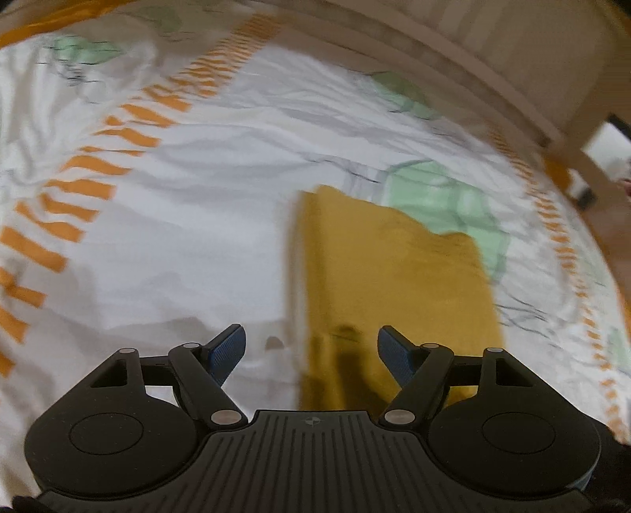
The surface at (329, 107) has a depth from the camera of 45.3 cm.
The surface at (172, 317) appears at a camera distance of 17.1 cm.
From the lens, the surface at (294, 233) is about 24.5 cm away.
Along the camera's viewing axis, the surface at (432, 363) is 8.7 cm out.
